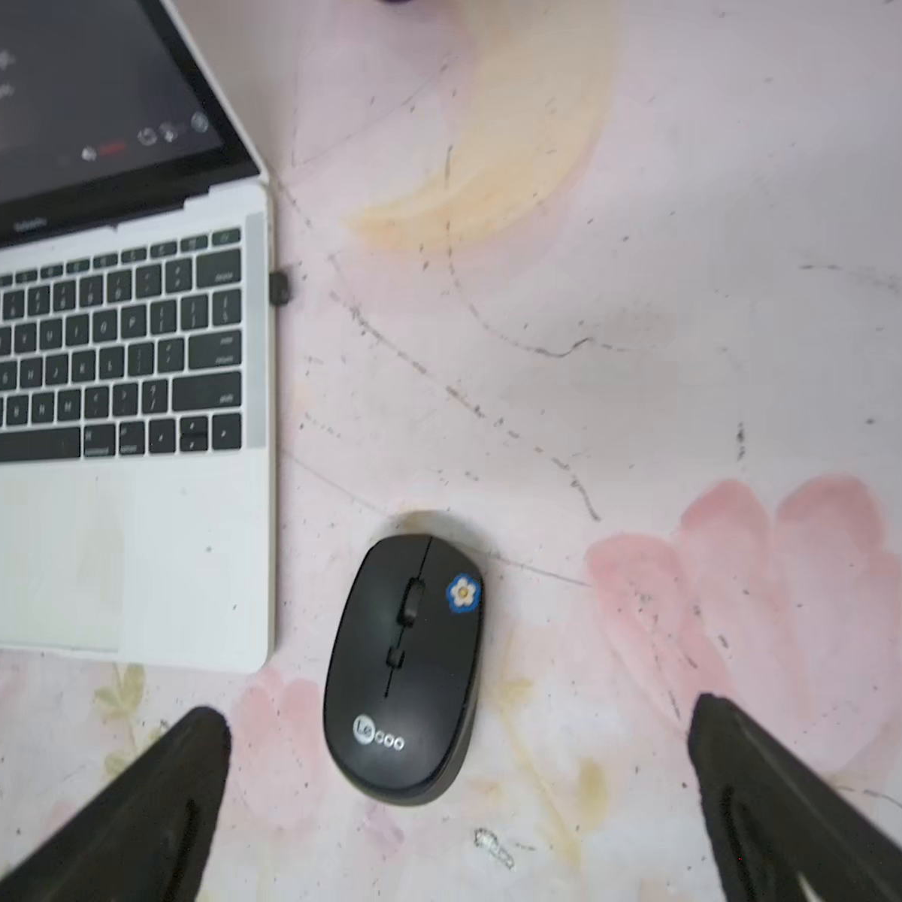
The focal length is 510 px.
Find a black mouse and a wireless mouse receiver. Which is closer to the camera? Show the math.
Black mouse: at (404, 668), depth ≈ 19.0 cm
Wireless mouse receiver: at (279, 286), depth ≈ 23.5 cm
Compare the depths: 19.0 < 23.5
Answer: black mouse
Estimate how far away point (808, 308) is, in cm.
18.3
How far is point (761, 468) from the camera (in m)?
0.184
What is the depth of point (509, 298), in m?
0.214
